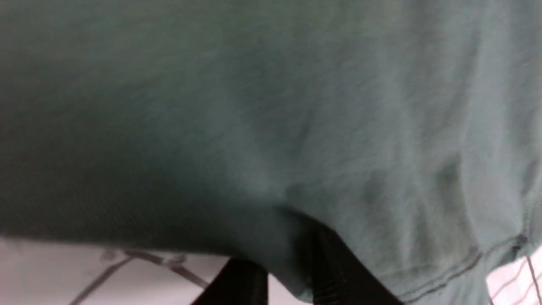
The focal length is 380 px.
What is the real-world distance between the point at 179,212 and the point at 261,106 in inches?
1.54

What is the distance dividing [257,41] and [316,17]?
0.062 ft

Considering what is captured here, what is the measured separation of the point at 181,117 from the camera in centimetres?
10.3

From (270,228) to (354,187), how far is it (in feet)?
0.124

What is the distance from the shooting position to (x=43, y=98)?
8.2 centimetres

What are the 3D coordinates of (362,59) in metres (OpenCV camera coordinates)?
(0.028, -0.033, 0.128)

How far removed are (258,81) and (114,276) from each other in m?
0.066

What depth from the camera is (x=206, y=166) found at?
0.364 feet

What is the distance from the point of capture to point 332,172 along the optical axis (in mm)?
139

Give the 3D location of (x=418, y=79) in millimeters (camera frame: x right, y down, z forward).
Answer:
(53, -31, 146)

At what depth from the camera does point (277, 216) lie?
0.427 feet

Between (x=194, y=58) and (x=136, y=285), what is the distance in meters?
0.063

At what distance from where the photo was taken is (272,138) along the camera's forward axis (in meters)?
0.121

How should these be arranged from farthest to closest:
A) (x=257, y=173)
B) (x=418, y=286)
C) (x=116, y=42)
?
(x=418, y=286), (x=257, y=173), (x=116, y=42)

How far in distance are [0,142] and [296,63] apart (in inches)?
3.02

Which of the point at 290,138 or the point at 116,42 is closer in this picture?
the point at 116,42

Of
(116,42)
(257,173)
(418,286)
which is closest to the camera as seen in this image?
(116,42)

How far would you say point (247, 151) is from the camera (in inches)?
4.61

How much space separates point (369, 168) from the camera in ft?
0.480

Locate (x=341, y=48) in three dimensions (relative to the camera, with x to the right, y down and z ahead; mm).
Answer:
(20, -35, 121)

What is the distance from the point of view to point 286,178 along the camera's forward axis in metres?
0.129

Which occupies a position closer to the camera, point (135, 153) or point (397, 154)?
point (135, 153)

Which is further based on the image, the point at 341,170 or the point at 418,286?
the point at 418,286
